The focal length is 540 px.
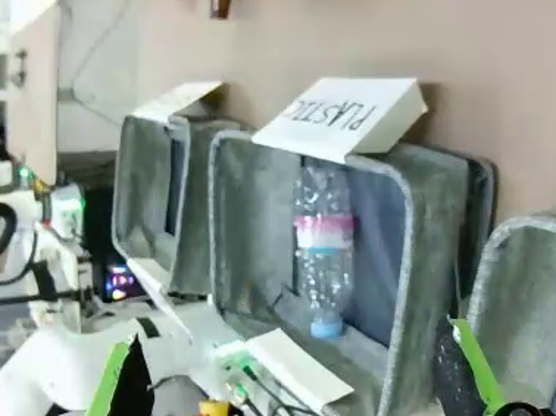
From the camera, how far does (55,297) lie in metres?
1.74

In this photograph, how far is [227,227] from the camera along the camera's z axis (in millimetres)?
595

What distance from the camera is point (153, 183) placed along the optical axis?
85.0 cm

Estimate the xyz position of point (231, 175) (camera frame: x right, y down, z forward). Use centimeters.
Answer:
(-5.1, -3.6, 58.8)

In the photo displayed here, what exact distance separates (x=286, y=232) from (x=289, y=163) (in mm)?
76

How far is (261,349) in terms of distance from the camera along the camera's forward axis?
1.789 feet

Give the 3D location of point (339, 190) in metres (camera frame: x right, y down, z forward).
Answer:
(0.060, -0.017, 0.523)

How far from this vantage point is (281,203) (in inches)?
23.19

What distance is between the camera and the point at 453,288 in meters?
0.41

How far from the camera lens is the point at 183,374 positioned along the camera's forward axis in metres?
0.86

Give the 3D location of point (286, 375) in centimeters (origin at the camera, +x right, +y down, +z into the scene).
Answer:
(0.9, 16.4, 50.9)

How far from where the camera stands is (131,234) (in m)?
0.84

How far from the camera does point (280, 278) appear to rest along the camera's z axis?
59.9cm
